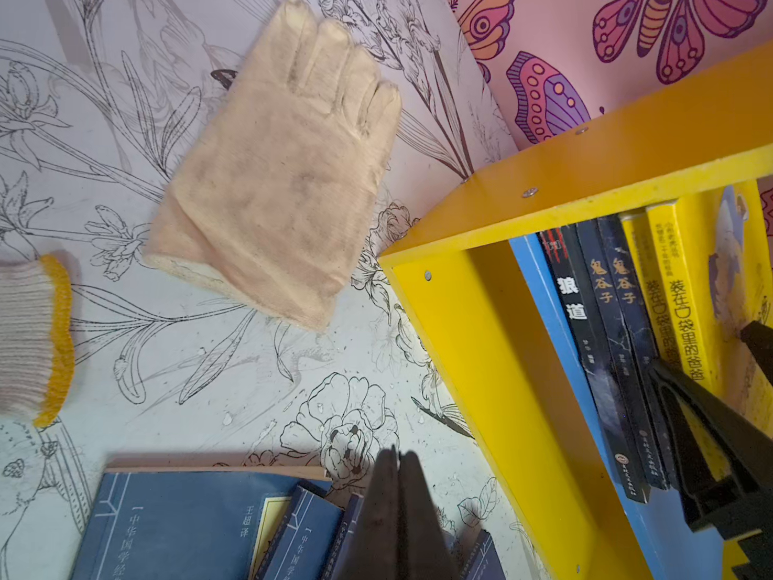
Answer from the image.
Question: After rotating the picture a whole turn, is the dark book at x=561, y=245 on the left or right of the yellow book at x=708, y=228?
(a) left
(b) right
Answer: (a) left

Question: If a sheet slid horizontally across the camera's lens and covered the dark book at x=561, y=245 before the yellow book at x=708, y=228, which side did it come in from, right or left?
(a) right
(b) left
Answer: (b) left

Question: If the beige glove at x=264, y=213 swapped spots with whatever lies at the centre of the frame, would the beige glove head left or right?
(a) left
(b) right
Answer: (b) right

